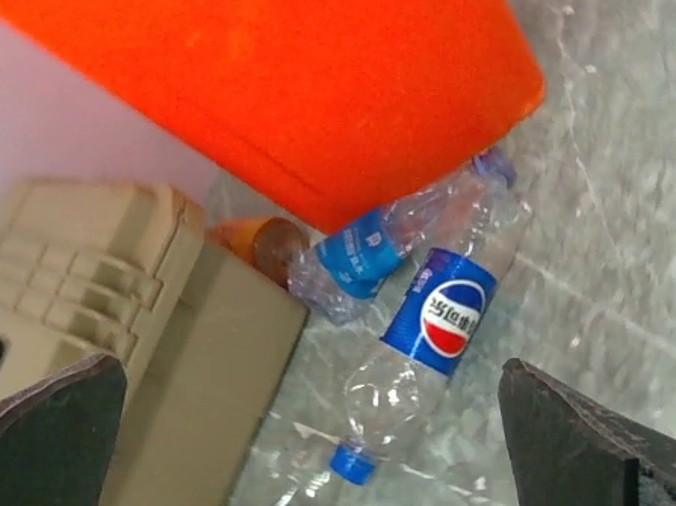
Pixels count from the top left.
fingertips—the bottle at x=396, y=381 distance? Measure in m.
0.295 metres
